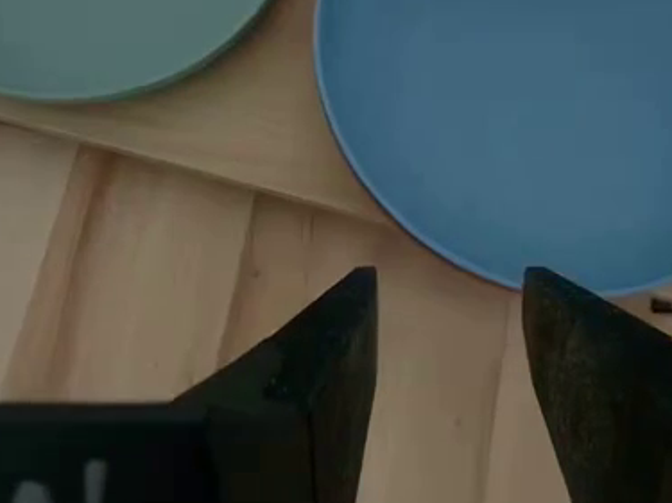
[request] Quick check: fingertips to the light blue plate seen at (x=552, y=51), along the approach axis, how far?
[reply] Approximately 16.5 centimeters.
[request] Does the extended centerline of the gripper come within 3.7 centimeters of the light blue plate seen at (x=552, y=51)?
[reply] No.
